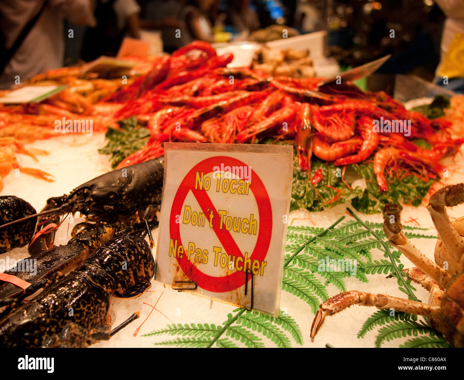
what depth is the pink shrimp at (366, 143) at
Measure in m. Number only.
Answer:
0.481
